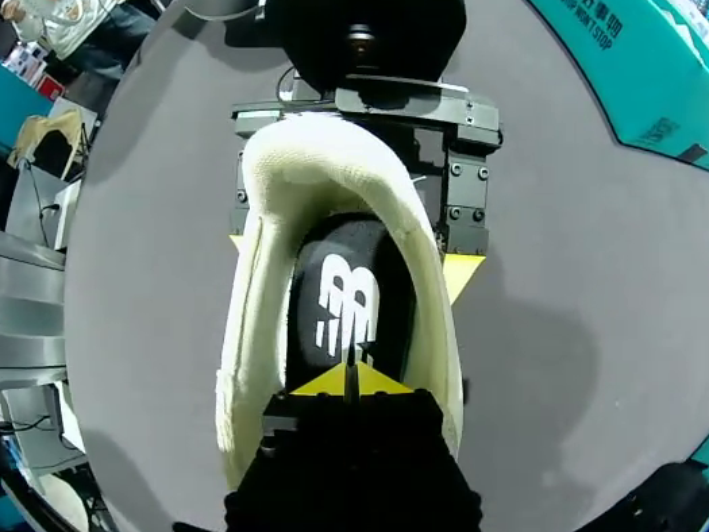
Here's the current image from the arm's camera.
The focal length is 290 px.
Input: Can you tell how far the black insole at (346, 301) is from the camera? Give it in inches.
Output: 5.0 in
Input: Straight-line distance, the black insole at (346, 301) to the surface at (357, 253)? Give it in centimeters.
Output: 2.2 cm
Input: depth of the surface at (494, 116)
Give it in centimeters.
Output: 10.7 cm
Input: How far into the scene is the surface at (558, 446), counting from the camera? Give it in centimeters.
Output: 13.9 cm
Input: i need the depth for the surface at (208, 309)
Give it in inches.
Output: 7.2 in
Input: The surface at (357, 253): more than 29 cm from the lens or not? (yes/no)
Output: No
